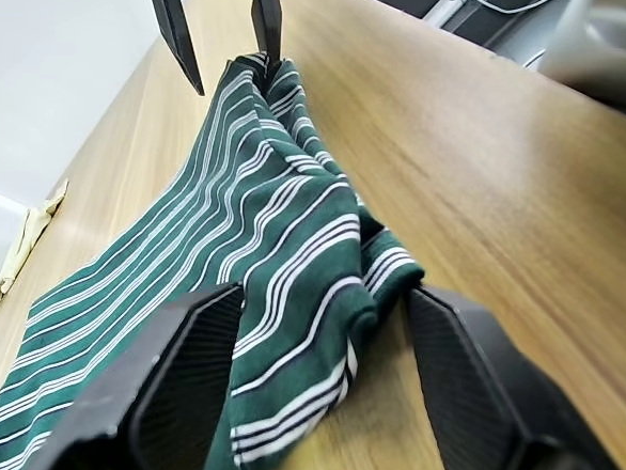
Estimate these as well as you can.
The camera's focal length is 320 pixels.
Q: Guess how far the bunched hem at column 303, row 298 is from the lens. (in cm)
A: Roughly 11.5 centimeters.
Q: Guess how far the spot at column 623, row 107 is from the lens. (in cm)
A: Roughly 10.1 centimeters.
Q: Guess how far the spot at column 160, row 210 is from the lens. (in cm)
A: Roughly 27.2 centimeters.
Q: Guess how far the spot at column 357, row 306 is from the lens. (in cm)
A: Roughly 10.1 centimeters.
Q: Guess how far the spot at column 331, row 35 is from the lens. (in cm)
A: Roughly 23.9 centimeters.
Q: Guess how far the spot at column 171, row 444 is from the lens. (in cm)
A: Roughly 6.0 centimeters.
